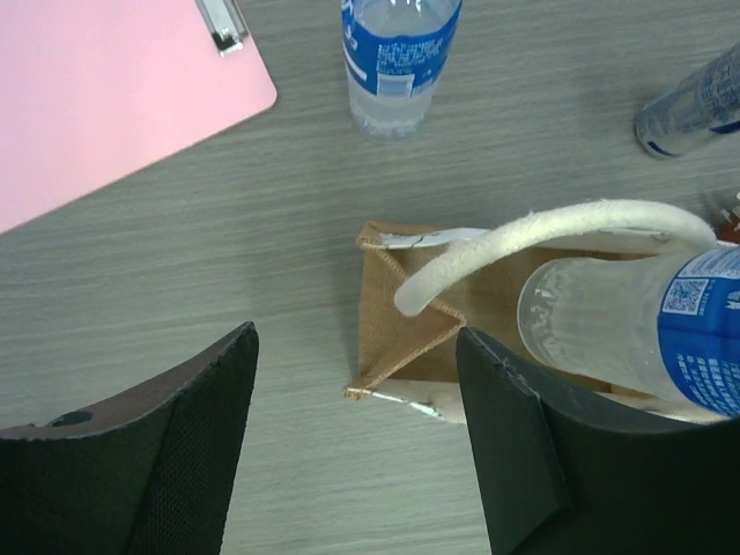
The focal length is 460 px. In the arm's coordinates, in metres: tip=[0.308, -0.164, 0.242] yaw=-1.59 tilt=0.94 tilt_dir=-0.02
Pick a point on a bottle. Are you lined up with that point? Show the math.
Bottle: at (397, 39)
Spot straight below the gripper: (364, 318)
Error right in the image ≈ 0.017 m
Error up in the image ≈ 0.139 m
Image right, in the arm's axes = (cos(yaw), sin(yaw)) = (cos(-1.59), sin(-1.59)) = (-0.019, -1.000)
Image up, in the arm's axes = (-sin(yaw), cos(yaw)) = (1.000, -0.019)
Move = error right * image right + error up * image up = 0.017 * (-0.019, -1.000) + 0.139 * (1.000, -0.019) = (0.139, -0.020) m
New position = tip + move = (0.308, -0.164) + (0.139, -0.020) = (0.447, -0.184) m
Length of the move = sqrt(0.139^2 + (-0.020)^2) = 0.140 m
Lined up (within 0.02 m)? 0.140 >= 0.02, so no
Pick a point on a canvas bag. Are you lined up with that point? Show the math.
Canvas bag: at (433, 282)
Spot straight below the gripper: (364, 318)
Error right in the image ≈ 0.025 m
Error up in the image ≈ 0.017 m
Image right, in the arm's axes = (cos(yaw), sin(yaw)) = (cos(-1.59), sin(-1.59)) = (-0.019, -1.000)
Image up, in the arm's axes = (-sin(yaw), cos(yaw)) = (1.000, -0.019)
Move = error right * image right + error up * image up = 0.025 * (-0.019, -1.000) + 0.017 * (1.000, -0.019) = (0.017, -0.025) m
New position = tip + move = (0.308, -0.164) + (0.017, -0.025) = (0.325, -0.189) m
Length of the move = sqrt(0.017^2 + (-0.025)^2) = 0.030 m
Lined up (within 0.02 m)? 0.030 >= 0.02, so no
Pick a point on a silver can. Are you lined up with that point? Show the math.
Silver can: at (695, 115)
Spot straight below the gripper: (364, 318)
Error right in the image ≈ 0.229 m
Error up in the image ≈ 0.141 m
Image right, in the arm's axes = (cos(yaw), sin(yaw)) = (cos(-1.59), sin(-1.59)) = (-0.019, -1.000)
Image up, in the arm's axes = (-sin(yaw), cos(yaw)) = (1.000, -0.019)
Move = error right * image right + error up * image up = 0.229 * (-0.019, -1.000) + 0.141 * (1.000, -0.019) = (0.137, -0.232) m
New position = tip + move = (0.308, -0.164) + (0.137, -0.232) = (0.445, -0.396) m
Length of the move = sqrt(0.137^2 + (-0.232)^2) = 0.269 m
Lined up (within 0.02 m)? 0.269 >= 0.02, so no
